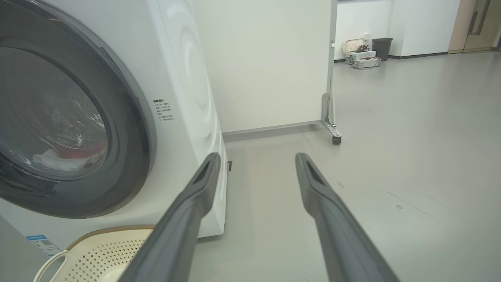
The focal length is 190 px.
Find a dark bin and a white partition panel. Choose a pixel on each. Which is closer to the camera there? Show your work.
Dark bin: pixel (381, 43), depth ≈ 232.2 cm
White partition panel: pixel (270, 58), depth ≈ 85.2 cm
Compare the depths: 85.2 < 232.2
Closer to the camera: white partition panel
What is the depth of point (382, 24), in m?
2.506
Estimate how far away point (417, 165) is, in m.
0.720
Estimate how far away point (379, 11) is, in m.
2.426
